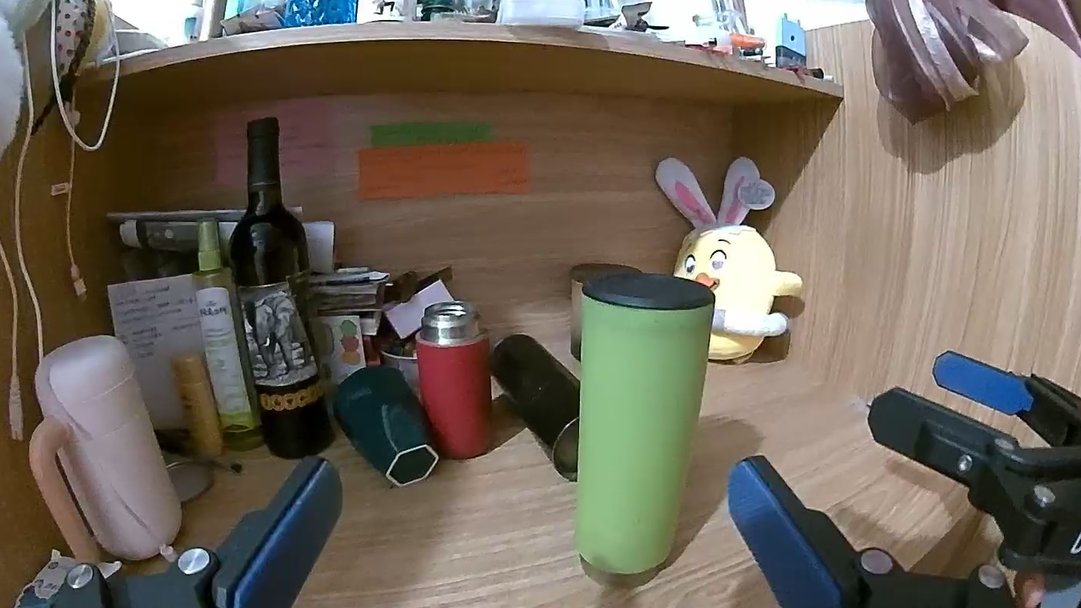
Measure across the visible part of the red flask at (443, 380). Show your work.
Physical size ≈ 5.9 cm
Edges: (418, 382), (490, 378)
Size in the image = √((490 - 418)² + (382 - 378)²) = 72 px
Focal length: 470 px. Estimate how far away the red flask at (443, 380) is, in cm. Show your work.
Depth = focal length × physical size / size in the image = 470 × 5.9 / 72 = 38.5 cm
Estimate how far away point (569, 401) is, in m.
0.38
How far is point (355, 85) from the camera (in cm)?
42.7
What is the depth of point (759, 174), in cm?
59.6
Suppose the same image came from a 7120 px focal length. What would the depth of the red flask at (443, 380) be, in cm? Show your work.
Depth = focal length × physical size / size in the image = 7120 × 5.9 / 72 = 583.4 cm
